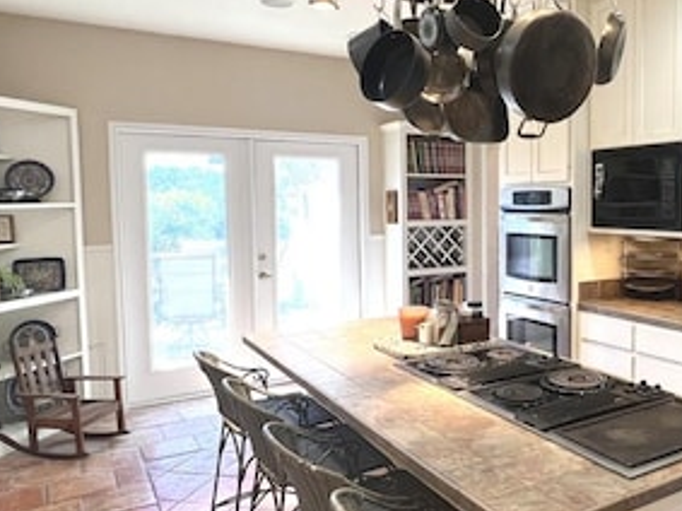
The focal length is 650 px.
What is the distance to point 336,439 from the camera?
234 centimetres

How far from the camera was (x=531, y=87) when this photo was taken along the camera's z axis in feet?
5.19

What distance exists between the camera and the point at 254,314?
17.0ft

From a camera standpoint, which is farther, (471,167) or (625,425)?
(471,167)

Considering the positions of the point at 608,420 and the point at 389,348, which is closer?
the point at 608,420

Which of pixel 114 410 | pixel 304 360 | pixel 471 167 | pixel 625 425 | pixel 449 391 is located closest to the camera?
pixel 625 425

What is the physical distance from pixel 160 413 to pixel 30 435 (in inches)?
32.4

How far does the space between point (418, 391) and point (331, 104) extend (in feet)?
12.0

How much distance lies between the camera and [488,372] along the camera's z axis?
6.83 feet

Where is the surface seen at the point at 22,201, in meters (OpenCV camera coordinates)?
(-1.76, -0.33, 4.42)

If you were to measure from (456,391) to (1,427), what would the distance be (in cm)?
339

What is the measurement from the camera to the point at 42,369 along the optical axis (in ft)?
14.1

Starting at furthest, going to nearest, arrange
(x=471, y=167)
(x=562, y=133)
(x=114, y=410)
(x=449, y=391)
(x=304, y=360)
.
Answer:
1. (x=471, y=167)
2. (x=114, y=410)
3. (x=562, y=133)
4. (x=304, y=360)
5. (x=449, y=391)

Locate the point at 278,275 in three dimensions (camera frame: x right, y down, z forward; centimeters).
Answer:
(-40, 15, 524)

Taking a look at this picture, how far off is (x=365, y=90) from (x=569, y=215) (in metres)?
1.83

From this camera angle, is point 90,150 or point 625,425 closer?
point 625,425

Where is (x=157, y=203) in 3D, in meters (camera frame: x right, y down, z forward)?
(-1.17, -0.36, 4.97)

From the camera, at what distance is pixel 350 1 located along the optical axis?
378 centimetres

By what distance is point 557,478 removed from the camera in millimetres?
1314

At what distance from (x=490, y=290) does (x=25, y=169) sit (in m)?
3.22

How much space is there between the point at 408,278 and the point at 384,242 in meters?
0.51

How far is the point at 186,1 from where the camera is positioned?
4022 mm

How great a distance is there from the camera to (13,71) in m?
4.58
